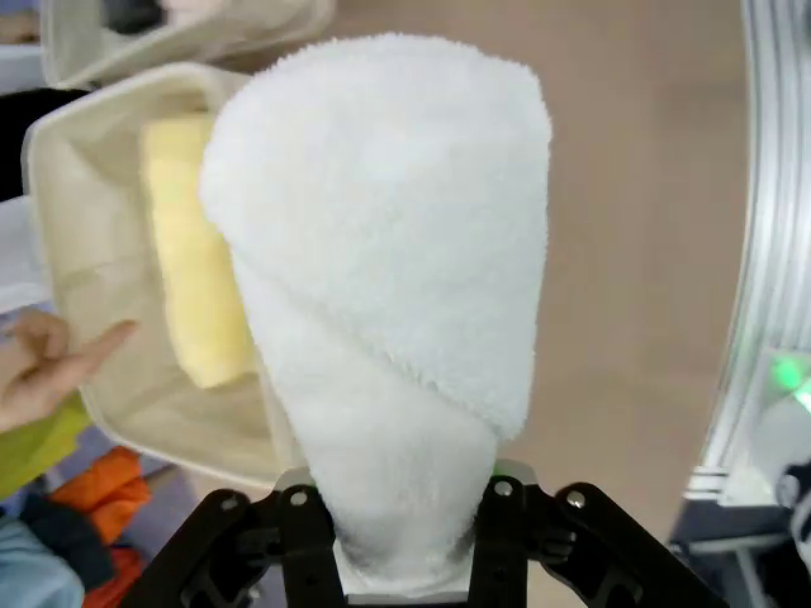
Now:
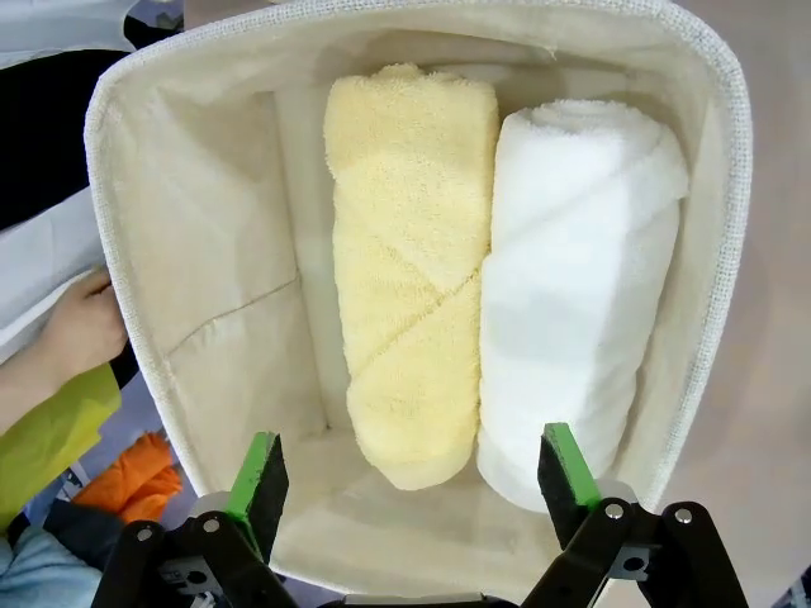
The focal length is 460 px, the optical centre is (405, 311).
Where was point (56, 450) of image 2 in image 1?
[33, 450]
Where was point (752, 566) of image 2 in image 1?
hidden
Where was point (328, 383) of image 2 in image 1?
hidden
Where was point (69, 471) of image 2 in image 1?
[48, 476]
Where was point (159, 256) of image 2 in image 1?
[67, 223]
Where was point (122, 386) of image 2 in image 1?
hidden
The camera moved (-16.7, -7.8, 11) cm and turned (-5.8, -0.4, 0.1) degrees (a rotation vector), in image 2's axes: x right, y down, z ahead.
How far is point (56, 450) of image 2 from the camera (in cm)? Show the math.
Same point in image 1: (33, 450)
Lens distortion: too large to triangulate
Estimated depth ≈ 112.2 cm
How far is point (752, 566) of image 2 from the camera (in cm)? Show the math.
Same point in image 1: hidden, so can't triangulate
Estimated depth ≈ 31.6 cm
